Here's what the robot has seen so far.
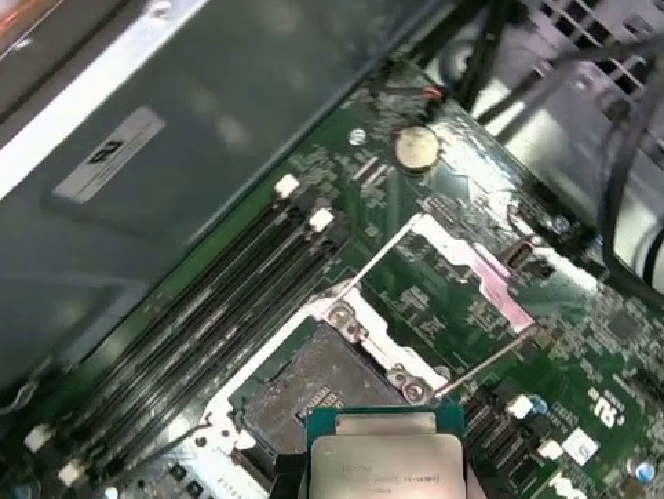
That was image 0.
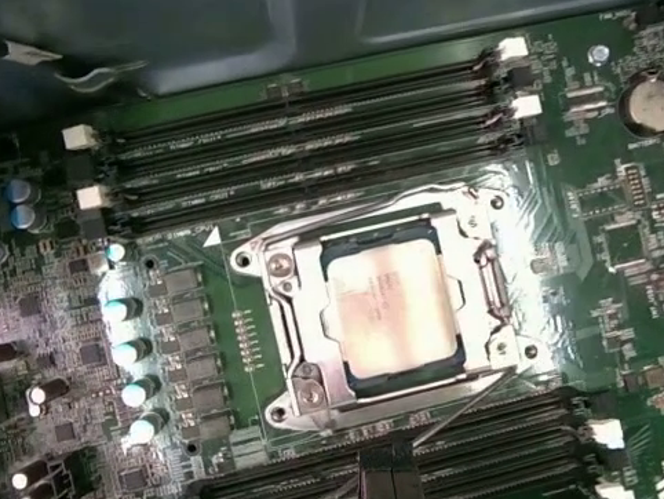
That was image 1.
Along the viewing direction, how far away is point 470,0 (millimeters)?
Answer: It's roughly 179 millimetres from the lens.
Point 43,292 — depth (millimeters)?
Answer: About 192 millimetres.
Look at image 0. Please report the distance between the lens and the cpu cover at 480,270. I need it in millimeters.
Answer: That's 244 millimetres.
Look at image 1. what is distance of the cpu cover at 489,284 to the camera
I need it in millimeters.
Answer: 193 millimetres, roughly.
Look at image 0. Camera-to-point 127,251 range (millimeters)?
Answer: That's 199 millimetres.
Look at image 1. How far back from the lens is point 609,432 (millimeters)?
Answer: I'd say 179 millimetres.
